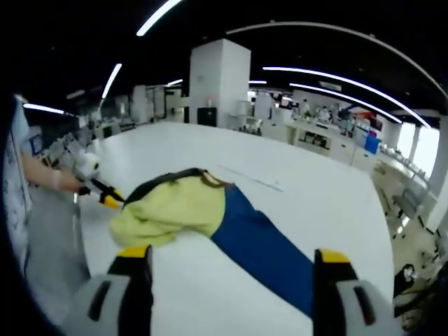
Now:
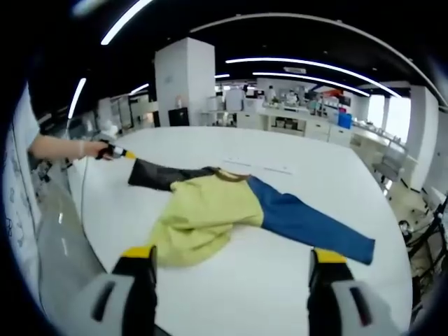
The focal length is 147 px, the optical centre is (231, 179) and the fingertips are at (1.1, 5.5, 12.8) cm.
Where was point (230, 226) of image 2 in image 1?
[179, 228]
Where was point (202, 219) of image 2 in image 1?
[161, 215]
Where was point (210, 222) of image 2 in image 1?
[165, 219]
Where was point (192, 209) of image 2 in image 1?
[157, 204]
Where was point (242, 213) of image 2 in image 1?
[199, 219]
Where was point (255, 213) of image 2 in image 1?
[211, 223]
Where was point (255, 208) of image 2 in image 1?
[215, 217]
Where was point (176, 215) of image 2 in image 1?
[139, 205]
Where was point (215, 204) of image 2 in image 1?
[181, 204]
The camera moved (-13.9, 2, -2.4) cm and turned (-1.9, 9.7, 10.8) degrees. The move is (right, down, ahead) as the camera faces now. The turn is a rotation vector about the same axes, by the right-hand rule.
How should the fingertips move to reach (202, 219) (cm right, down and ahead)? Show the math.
Match in image 1: (161, 215)
Lens distortion: too large to triangulate
Estimated depth: about 29.5 cm
Right of the camera: about -5.9 cm
Down from the camera: about 8.4 cm
Offset = (right, down, depth) - fingertips = (-5.9, 8.4, 29.5) - (1.1, 5.5, 12.8) = (-7.0, 2.9, 16.7) cm
Between the fingers? no
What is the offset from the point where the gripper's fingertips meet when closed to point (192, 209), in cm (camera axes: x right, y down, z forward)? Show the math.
Match in image 1: (157, 204)
Lens distortion: too large to triangulate
Estimated depth: about 33.4 cm
Right of the camera: about -9.2 cm
Down from the camera: about 7.2 cm
Offset = (right, down, depth) - fingertips = (-9.2, 7.2, 33.4) - (1.1, 5.5, 12.8) = (-10.3, 1.7, 20.6) cm
Between the fingers? no
